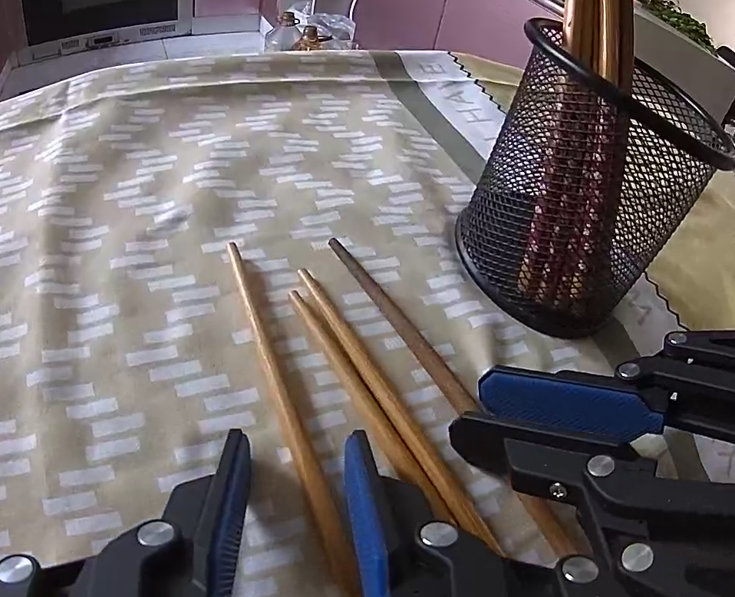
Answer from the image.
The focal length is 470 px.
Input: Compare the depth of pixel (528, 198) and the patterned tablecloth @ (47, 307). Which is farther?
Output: I'd go with pixel (528, 198).
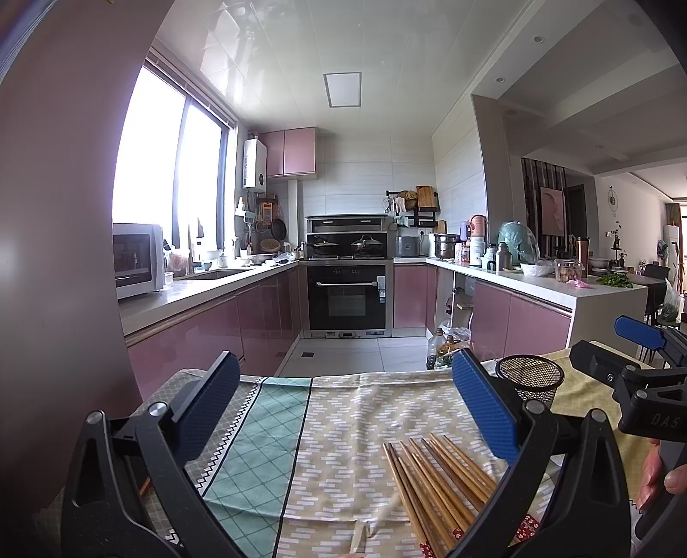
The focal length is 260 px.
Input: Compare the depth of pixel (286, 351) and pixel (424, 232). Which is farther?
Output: I'd go with pixel (424, 232).
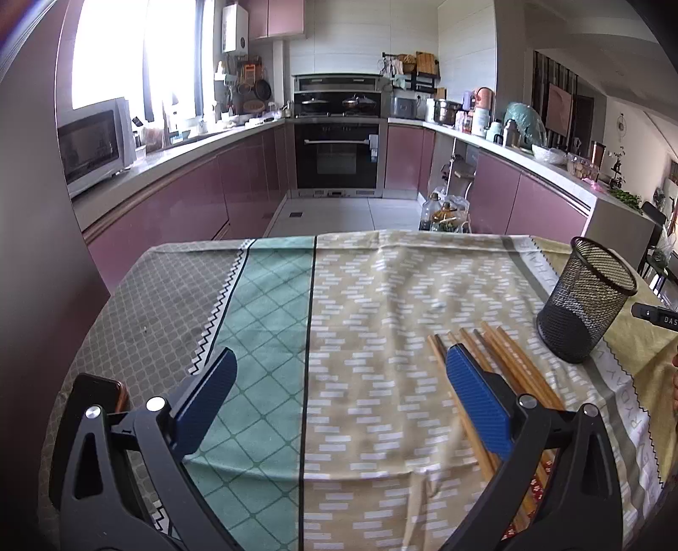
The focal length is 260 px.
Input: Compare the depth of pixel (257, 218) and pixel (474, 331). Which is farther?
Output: I'd go with pixel (257, 218).
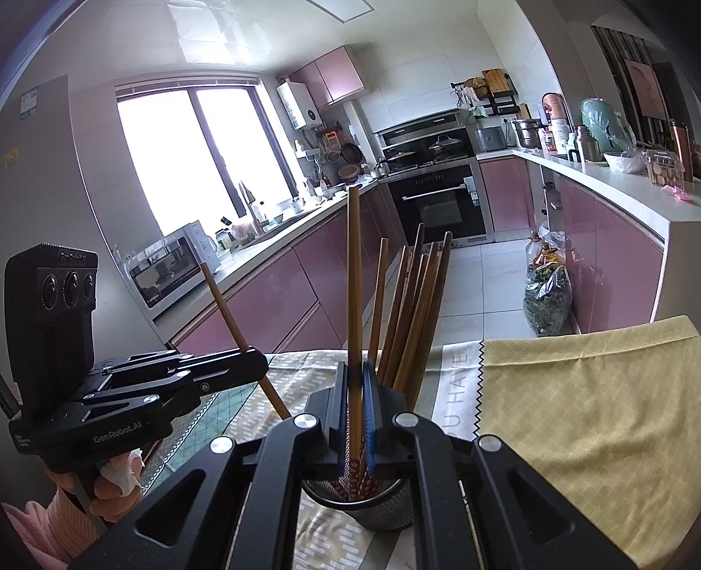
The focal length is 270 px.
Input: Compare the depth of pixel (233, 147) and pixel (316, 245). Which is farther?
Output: I'd go with pixel (233, 147).
